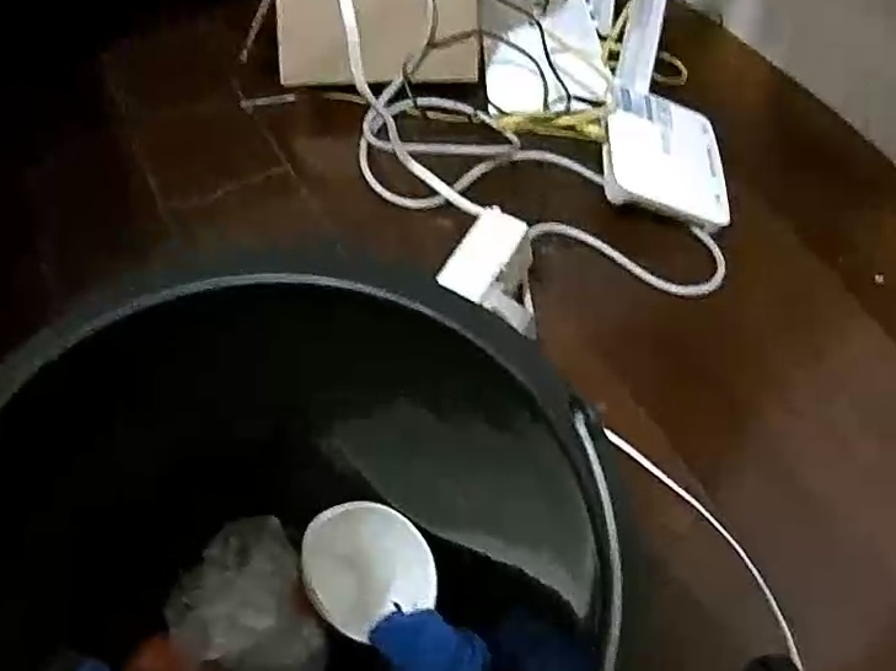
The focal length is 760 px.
In photo terms, if a rope tied to the router is pulled rightwards, does the router move toward the centre or away from the centre? Away from the centre.
If you stood in front of the camera looking at it, would the router be on your left? Yes.
